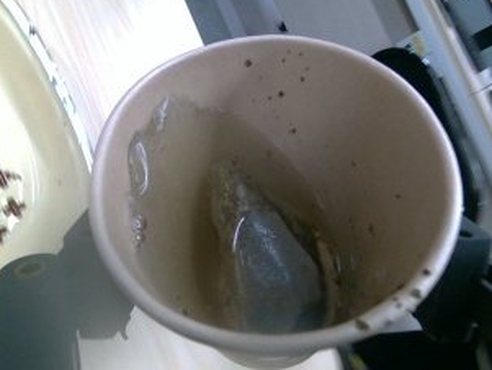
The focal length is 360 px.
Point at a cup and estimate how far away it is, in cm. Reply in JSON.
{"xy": [340, 117], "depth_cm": 9.2}
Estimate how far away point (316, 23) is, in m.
1.427
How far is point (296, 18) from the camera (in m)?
1.482
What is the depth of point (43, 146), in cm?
14.3
